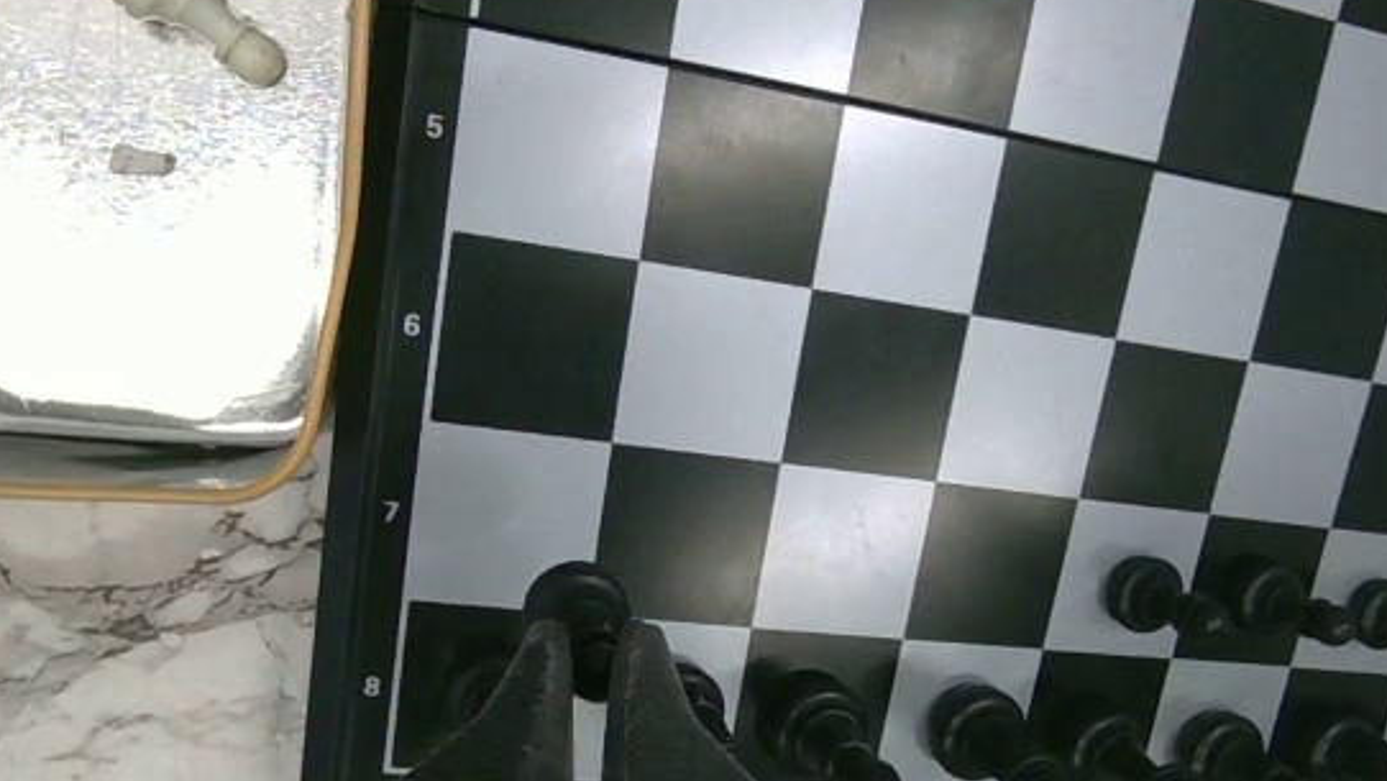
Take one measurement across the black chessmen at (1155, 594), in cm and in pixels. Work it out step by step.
Physical size ≈ 2.2 cm
Edges: (1104, 590), (1216, 599)
Apparent size = √((1216 − 1104)² + (599 − 590)²) = 112 px
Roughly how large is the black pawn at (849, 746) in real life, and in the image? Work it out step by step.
Physical size ≈ 3.0 cm
Edges: (764, 694), (896, 776)
Apparent size = √((896 − 764)² + (776 − 694)²) = 155 px
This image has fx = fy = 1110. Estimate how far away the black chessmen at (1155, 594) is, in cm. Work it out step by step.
Depth = focal length × physical size / apparent size = 1110 × 2.2 / 112 = 21.8 cm
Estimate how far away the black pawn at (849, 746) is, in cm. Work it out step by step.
Depth = focal length × physical size / apparent size = 1110 × 3.0 / 155 = 21.5 cm
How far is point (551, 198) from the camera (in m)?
0.183
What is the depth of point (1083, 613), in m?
0.225
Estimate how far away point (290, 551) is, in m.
0.202
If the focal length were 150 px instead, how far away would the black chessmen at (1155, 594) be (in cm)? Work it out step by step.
Depth = focal length × physical size / apparent size = 150 × 2.2 / 112 = 2.9 cm
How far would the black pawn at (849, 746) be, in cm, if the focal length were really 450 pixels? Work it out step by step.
Depth = focal length × physical size / apparent size = 450 × 3.0 / 155 = 8.7 cm
